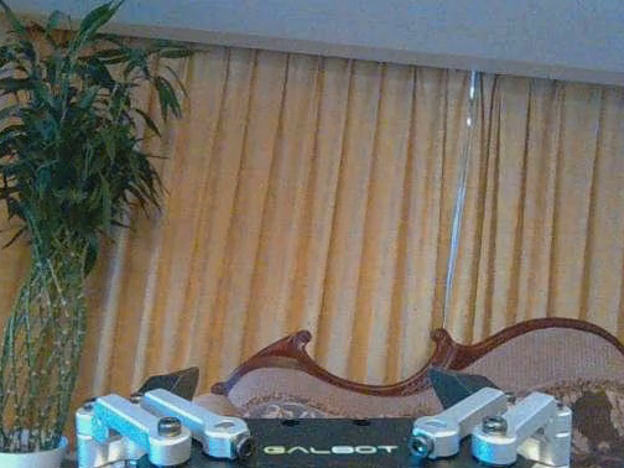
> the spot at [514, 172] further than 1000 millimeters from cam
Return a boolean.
true
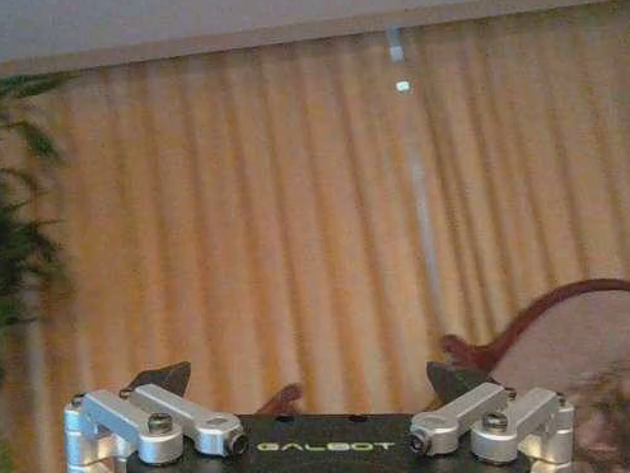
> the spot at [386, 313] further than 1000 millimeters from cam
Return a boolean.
true
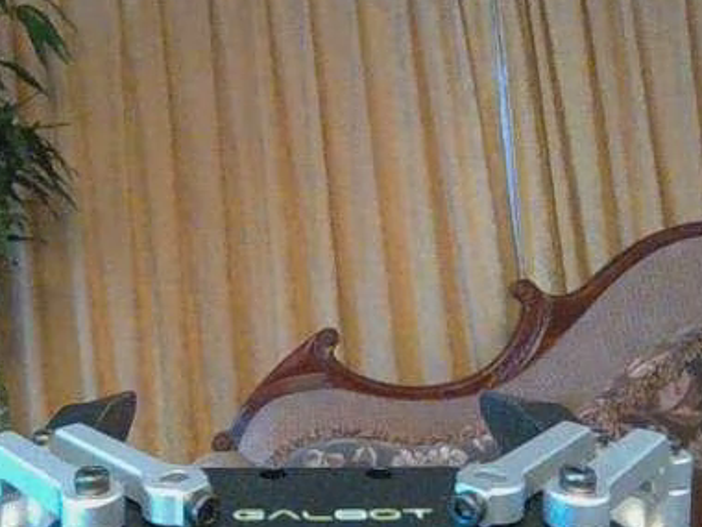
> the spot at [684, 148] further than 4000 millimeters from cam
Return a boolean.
false
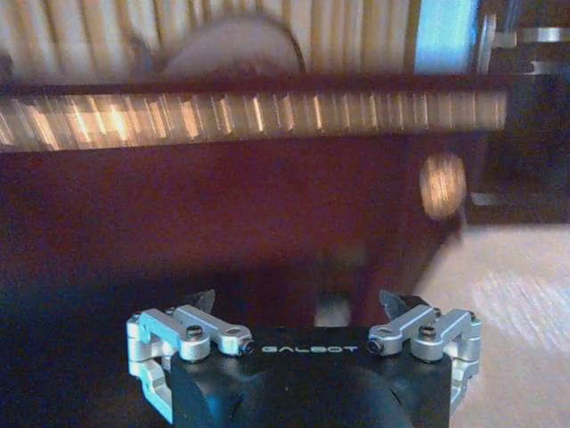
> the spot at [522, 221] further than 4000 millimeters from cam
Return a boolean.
false
